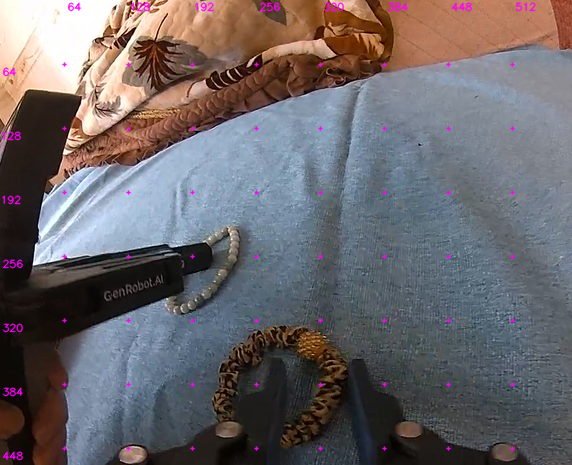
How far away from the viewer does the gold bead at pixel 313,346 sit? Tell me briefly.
Roughly 12.5 cm.

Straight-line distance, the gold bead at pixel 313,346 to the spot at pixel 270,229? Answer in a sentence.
It comes to 9.7 cm.

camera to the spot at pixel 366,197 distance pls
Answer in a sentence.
It's about 18.7 cm away.

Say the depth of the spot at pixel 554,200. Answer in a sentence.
It's 12.3 cm away.

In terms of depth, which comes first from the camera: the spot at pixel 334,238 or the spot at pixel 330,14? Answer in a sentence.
That would be the spot at pixel 334,238.

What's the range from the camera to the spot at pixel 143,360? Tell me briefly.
Estimated at 17.4 cm.

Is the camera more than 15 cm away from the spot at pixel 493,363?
no

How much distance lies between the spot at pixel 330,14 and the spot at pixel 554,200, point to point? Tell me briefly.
34.8 cm

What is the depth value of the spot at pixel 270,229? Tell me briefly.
Maybe 20.6 cm.

